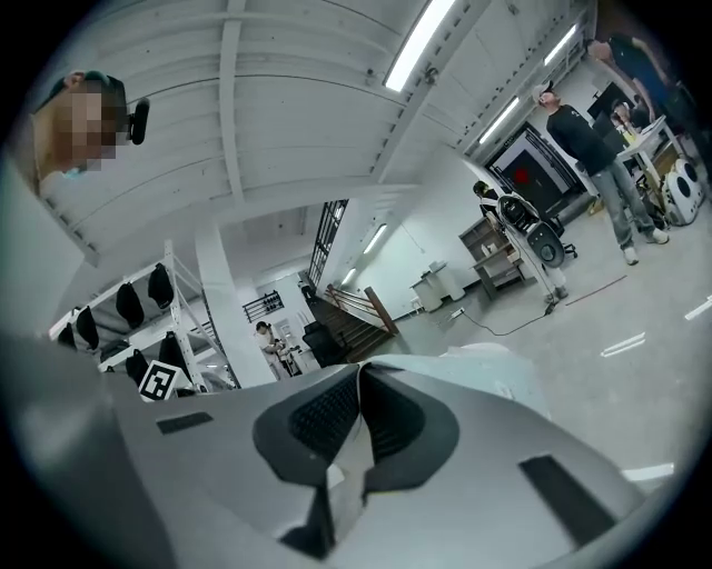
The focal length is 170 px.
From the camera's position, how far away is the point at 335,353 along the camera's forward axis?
8.782 feet

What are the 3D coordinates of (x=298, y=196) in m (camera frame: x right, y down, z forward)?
(-0.772, -1.056, 1.873)

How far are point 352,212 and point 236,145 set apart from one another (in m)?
2.50

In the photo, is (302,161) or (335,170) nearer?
(302,161)

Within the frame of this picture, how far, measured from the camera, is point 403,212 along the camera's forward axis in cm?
379.8

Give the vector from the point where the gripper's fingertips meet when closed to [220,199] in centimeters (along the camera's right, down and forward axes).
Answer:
(-155.6, -97.0, 133.3)

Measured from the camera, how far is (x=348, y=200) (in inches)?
128.75

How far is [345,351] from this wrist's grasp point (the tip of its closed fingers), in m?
2.79

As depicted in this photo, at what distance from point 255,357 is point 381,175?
9.256 feet

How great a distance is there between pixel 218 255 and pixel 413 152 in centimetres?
322.1

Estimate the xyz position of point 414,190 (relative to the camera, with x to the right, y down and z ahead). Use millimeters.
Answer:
(1159, -1997, 3333)

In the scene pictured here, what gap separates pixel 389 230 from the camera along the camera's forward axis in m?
4.33

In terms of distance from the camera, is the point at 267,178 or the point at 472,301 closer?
the point at 267,178

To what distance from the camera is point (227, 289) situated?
117.0 cm

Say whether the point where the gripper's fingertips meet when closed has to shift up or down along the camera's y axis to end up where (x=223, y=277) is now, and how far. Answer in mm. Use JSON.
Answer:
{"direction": "up", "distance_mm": 90}

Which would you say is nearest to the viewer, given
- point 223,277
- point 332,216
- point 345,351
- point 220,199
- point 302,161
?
point 223,277

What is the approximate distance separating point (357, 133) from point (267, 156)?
1117 mm

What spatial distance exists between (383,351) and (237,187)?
3.21 m

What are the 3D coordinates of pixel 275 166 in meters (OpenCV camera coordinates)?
(-0.975, -1.312, 1.565)

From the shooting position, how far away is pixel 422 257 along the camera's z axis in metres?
3.86

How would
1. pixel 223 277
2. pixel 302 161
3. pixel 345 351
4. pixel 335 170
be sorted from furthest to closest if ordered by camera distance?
pixel 345 351, pixel 335 170, pixel 302 161, pixel 223 277

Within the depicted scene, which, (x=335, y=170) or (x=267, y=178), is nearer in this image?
(x=267, y=178)

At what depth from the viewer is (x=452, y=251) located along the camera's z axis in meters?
3.21

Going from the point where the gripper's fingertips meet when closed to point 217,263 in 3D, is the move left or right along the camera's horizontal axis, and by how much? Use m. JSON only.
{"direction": "left", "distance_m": 1.252}

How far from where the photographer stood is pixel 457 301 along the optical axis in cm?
294.4

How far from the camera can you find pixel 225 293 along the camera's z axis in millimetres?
1144

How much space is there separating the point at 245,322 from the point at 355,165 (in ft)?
7.97
